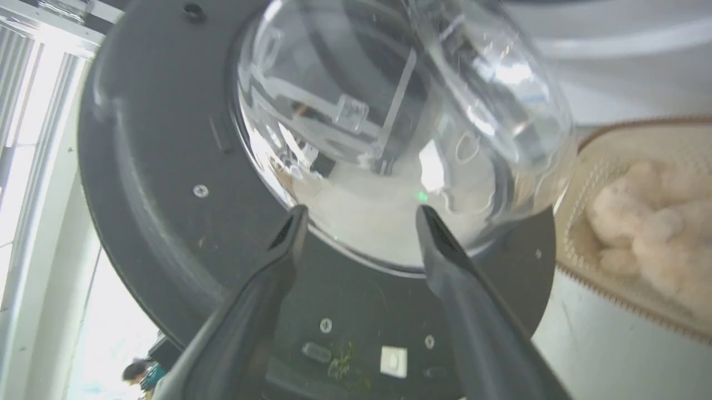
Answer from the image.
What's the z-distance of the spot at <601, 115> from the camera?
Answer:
37.3 cm
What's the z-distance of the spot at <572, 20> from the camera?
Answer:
30.1 cm
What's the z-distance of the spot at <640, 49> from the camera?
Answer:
27.0 cm
